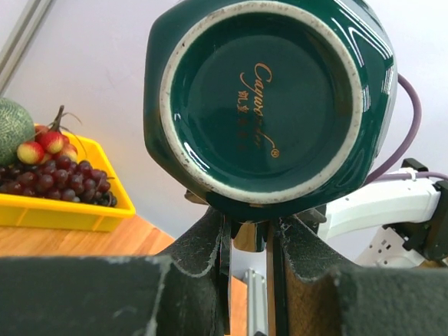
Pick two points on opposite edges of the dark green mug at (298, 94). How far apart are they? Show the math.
Real size ≈ 6.3 cm
Edge pixels: (144, 94), (394, 94)
Size in the image = 394 - 144 = 250 px
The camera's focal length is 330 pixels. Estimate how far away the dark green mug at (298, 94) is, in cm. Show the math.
Depth = focal length * real size / size in the image = 330 * 6.3 / 250 = 8.3 cm
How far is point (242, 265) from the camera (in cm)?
86.0
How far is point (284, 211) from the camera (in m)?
0.09
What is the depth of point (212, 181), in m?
0.08
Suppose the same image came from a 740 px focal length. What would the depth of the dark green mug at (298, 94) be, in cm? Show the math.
Depth = focal length * real size / size in the image = 740 * 6.3 / 250 = 18.6 cm
